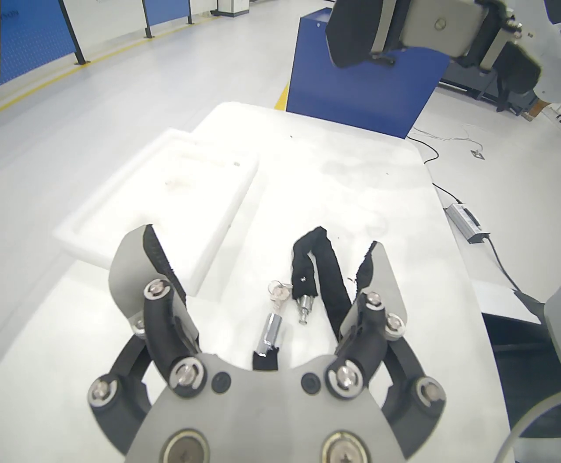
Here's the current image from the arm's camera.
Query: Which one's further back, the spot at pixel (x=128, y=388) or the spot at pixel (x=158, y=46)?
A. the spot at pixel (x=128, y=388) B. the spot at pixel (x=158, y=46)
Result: B
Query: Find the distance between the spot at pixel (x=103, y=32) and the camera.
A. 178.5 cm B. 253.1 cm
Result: B
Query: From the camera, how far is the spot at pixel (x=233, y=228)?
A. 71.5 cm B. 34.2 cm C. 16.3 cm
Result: B
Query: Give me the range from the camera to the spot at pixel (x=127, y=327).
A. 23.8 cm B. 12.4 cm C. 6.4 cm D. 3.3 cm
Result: A
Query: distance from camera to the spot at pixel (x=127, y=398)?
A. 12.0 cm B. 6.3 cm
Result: B
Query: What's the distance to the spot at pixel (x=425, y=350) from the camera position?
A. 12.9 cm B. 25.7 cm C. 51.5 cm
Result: B
